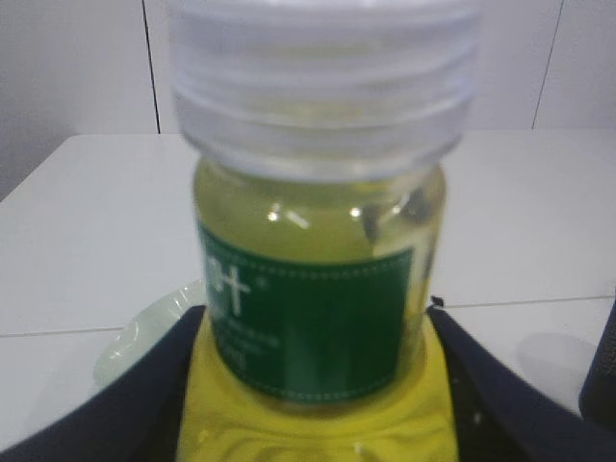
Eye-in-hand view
Query: Order pixel (188, 291) and pixel (77, 184) by distance to the camera: which is closest?
Result: pixel (188, 291)
Query: Please identify which of pixel (522, 446) and pixel (508, 246) is nearest the camera.
Result: pixel (522, 446)
Query: Need the closer of pixel (520, 253) and pixel (56, 304) to the camera.
Result: pixel (56, 304)
Query: Work out how far pixel (45, 243) is from the camera's viewpoint. (in inches)
Result: 22.3 in
Query: how far pixel (45, 243) from pixel (508, 246)
(in inches)
Result: 21.9 in
Query: How far from pixel (77, 184) is pixel (188, 291)? (in inches)
Result: 17.0 in
